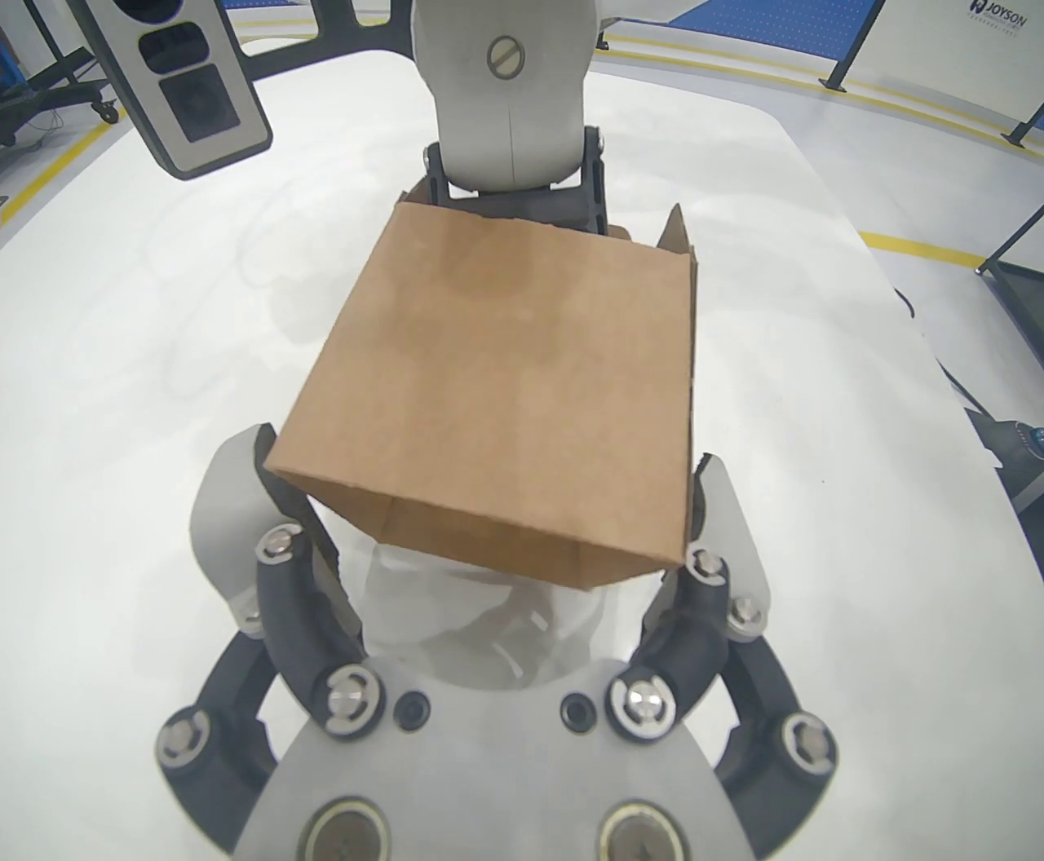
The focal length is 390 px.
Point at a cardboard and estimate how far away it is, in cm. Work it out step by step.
Position in the image: (494, 404)
Endpoints: (312, 371), (691, 402)
Size in the image = √((691 - 312)² + (402 - 371)²) = 380 px
Actual size ≈ 8.6 cm
Distance = focal length × actual size / size in the image = 390 × 8.6 / 380 = 8.8 cm
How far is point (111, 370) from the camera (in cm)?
17.2
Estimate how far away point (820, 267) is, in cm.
26.4
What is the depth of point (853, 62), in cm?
208.9
